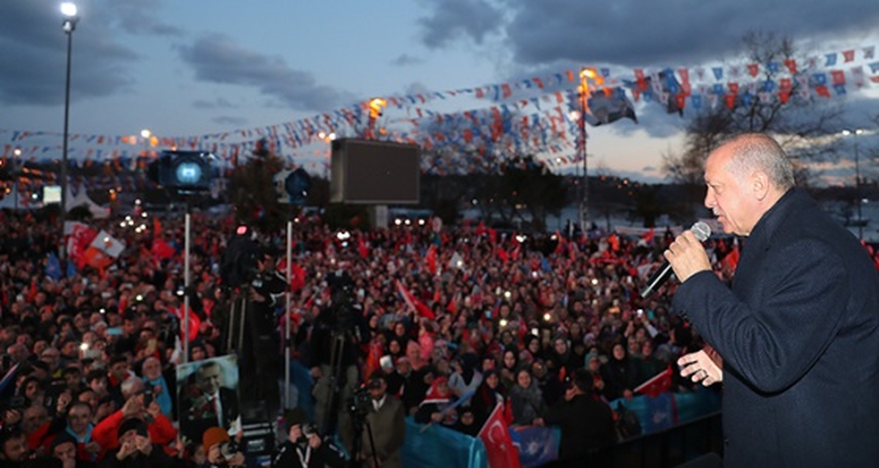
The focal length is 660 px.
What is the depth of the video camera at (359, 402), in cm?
649.4
